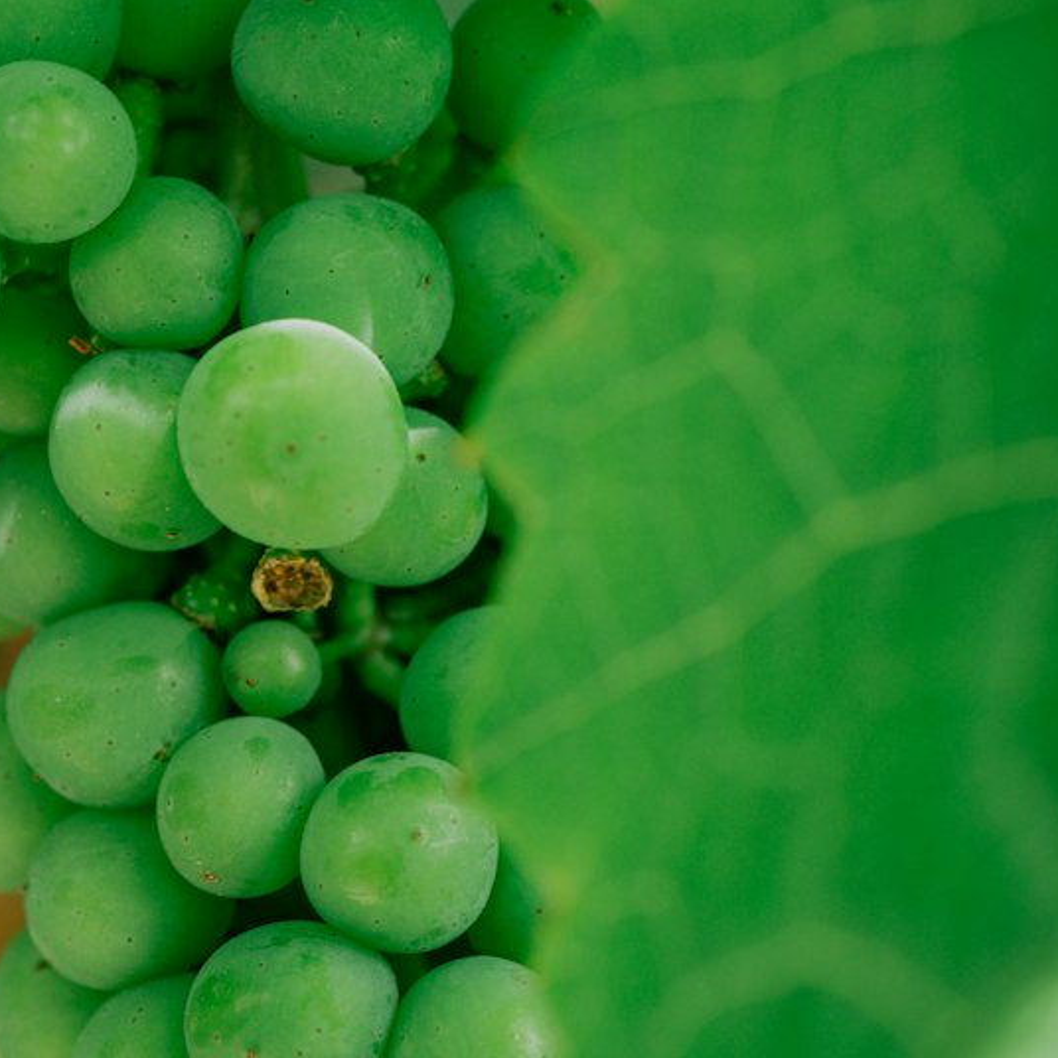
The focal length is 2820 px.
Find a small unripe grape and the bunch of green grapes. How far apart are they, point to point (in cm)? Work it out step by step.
Small unripe grape: at (342, 56), depth ~ 18.5 cm
Bunch of green grapes: at (220, 618), depth ~ 19.0 cm
Offset in the image plane ~ 3.8 cm
Depth offset = 19.0 - 18.5 = 0.5 cm
Distance = sqrt(offset in the image plane**2 + depth offset**2) = sqrt(3.8**2 + 0.5**2) = 3.8 cm
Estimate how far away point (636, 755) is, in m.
0.140
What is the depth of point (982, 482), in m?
0.141
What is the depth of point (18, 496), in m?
0.192
